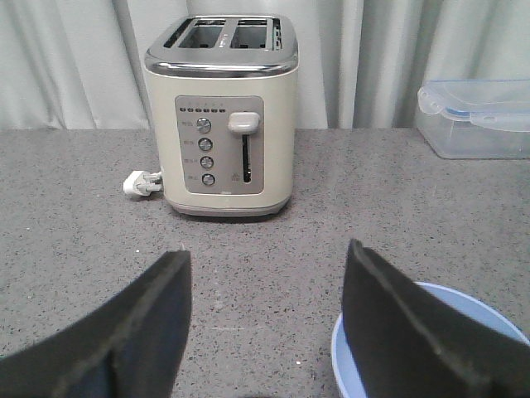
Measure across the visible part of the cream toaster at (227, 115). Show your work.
Physical span ≈ 14.0 cm
Edge pixels: (153, 115), (295, 115)
Span in the image = 295 − 153 = 142 px
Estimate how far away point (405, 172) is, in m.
0.56
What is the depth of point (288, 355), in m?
0.33
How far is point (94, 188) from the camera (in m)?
0.52
